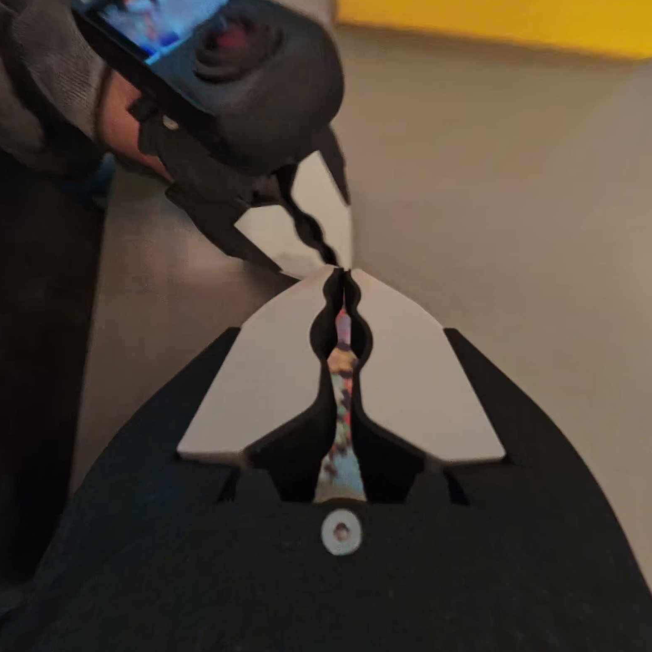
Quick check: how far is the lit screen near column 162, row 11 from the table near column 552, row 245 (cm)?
27 cm
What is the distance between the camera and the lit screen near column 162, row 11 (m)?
0.09 m
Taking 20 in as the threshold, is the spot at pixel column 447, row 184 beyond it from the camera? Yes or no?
no
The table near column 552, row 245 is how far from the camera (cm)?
24 cm
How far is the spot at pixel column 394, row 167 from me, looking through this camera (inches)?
10 in
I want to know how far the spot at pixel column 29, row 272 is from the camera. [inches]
10 in
